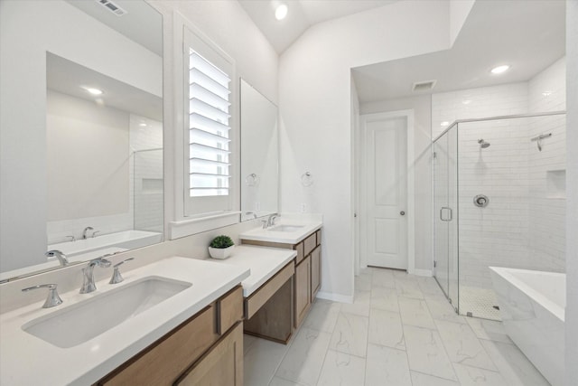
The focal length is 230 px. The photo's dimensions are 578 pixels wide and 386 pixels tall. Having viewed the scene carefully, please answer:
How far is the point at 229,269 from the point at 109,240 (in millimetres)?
614

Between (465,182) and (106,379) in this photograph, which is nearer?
(106,379)

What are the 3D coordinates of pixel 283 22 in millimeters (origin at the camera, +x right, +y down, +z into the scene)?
(-65, -1880, 2551)

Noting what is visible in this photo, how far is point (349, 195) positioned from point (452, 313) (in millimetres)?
1583

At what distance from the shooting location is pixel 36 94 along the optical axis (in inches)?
35.8

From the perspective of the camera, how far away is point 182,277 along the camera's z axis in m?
1.12

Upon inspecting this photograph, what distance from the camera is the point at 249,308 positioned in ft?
4.03

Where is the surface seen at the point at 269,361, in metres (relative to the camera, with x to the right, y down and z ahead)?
(-0.14, 1.25, 1.73)

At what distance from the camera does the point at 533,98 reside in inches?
114

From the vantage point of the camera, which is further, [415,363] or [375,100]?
[375,100]

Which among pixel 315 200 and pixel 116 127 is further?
pixel 315 200

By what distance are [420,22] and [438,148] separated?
1548 mm

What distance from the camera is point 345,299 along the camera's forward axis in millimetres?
2637

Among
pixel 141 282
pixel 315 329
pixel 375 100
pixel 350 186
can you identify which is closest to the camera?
pixel 141 282

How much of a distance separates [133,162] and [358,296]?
2.66m

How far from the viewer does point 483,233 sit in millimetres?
2867

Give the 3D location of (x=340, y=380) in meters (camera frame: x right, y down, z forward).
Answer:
(0.35, 1.26, 1.57)

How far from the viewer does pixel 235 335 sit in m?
1.12

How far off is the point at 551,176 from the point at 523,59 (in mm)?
1289

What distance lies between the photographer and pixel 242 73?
224 cm

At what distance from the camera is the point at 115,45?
1.19 m

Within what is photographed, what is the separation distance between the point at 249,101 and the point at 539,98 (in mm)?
3425

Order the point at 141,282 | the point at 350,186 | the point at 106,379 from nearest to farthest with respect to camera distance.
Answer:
1. the point at 106,379
2. the point at 141,282
3. the point at 350,186
